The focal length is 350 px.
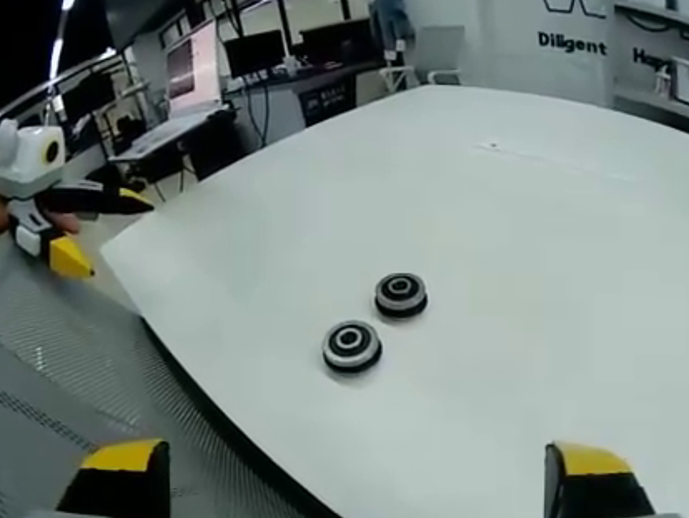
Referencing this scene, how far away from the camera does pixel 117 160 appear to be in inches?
29.15

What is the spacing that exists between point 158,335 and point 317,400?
0.644 feet

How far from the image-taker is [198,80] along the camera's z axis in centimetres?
78.2

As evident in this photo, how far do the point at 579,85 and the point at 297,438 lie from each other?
1313 millimetres

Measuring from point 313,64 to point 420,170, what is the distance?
8.534 ft

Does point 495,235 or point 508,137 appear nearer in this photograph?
point 495,235

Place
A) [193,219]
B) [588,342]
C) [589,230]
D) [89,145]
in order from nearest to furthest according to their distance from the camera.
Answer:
[588,342]
[589,230]
[193,219]
[89,145]

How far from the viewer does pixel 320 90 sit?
221.6 centimetres

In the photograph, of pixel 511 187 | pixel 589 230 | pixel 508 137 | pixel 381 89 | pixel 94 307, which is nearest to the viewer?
pixel 94 307

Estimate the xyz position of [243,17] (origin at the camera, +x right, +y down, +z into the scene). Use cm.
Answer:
(-140.0, -340.5, 394.9)

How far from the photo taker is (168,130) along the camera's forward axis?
30.40 inches

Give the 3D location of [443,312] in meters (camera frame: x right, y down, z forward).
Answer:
(0.083, 0.044, 0.283)

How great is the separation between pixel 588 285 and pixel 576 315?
0.04 metres

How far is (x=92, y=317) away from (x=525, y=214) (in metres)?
0.49

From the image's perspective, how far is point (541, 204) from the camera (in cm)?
39.3

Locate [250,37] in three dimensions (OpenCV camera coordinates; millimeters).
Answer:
(-753, -1797, 2367)

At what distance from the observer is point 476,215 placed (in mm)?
395

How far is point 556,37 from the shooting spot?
180.4 cm

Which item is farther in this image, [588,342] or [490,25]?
[490,25]

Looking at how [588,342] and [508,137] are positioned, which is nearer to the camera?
[588,342]

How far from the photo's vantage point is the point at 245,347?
29.3 cm

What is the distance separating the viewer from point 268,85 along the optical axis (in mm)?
2192

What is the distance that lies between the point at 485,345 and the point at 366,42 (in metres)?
2.77
